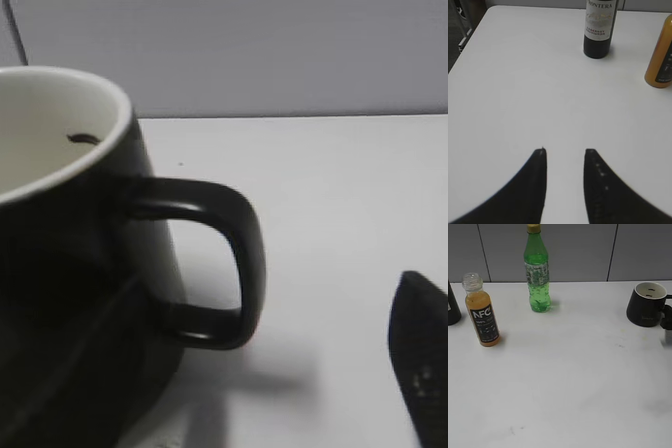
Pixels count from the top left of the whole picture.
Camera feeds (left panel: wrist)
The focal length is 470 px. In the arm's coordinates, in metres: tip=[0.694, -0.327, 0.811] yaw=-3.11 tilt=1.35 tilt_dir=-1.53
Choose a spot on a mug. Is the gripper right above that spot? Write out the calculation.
Mug: at (50, 262)
Spot straight below the gripper: (274, 404)
Gap right in the picture ≈ -0.044 m
Gap up in the picture ≈ -0.007 m (as if seen from straight overhead; perspective puts the point's pixel above the landing spot)
Picture right, in the arm's axes = (cos(yaw), sin(yaw)) = (cos(-3.11), sin(-3.11)) = (-1.000, -0.032)
Picture up, in the arm's axes = (-sin(yaw), cos(yaw)) = (0.032, -1.000)
Move = gap right × picture right + gap up × picture up = -0.044 × (-1.000, -0.032) + (-0.007) × (0.032, -1.000) = (0.044, 0.008) m
Goal = tip + move = (0.694, -0.327) + (0.044, 0.008) = (0.738, -0.319) m
Distance to move = √(0.044² + 0.008²) = 0.045 m
Lined up (within 0.02 m)? 0.045 ≥ 0.02, so no
